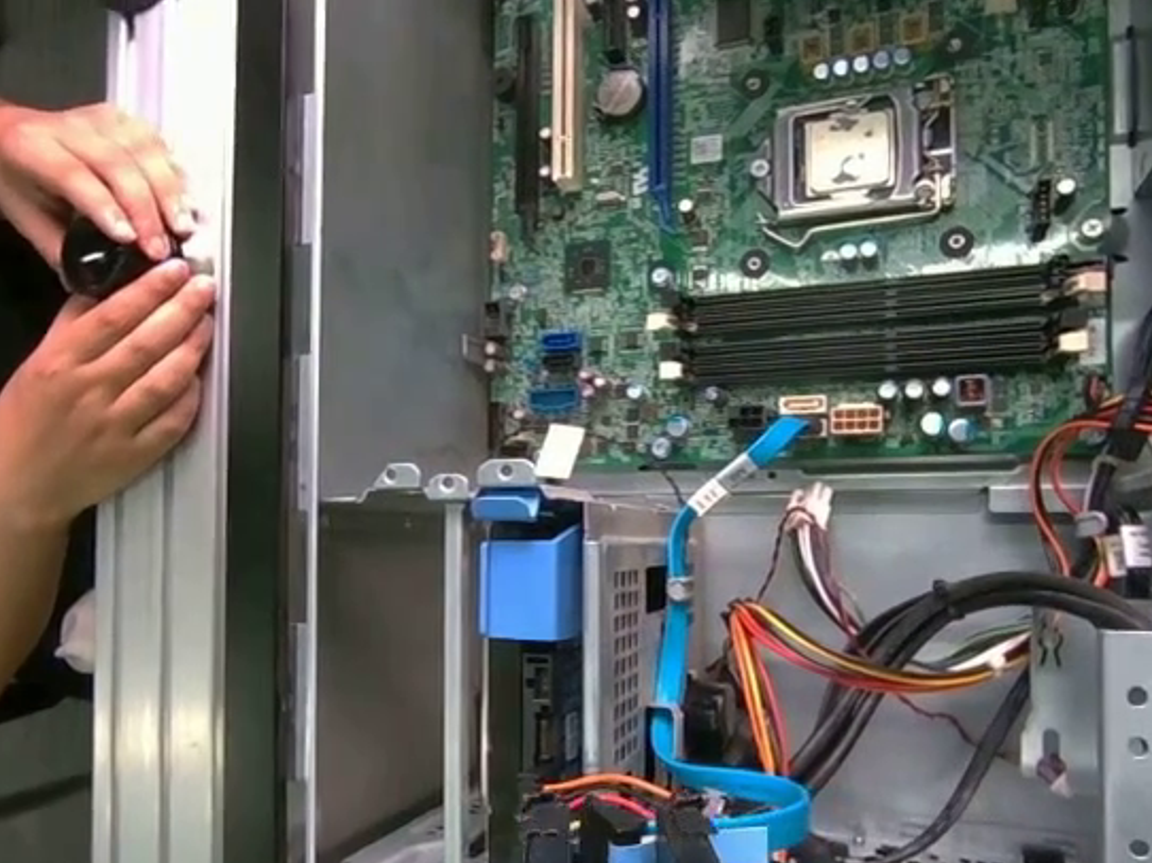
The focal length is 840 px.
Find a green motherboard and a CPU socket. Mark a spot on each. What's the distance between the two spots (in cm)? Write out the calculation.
Green motherboard: pixel (823, 207), depth ≈ 33.0 cm
CPU socket: pixel (857, 162), depth ≈ 32.6 cm
Offset across the image ≈ 2.0 cm
Depth offset = 33.0 - 32.6 = 0.4 cm
Distance = sqrt(offset across the image^2 + depth offset^2) = sqrt(2.0^2 + 0.4^2) = 2.0 cm
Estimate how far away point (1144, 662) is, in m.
0.168
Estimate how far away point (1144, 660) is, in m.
0.168
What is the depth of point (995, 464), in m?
0.319
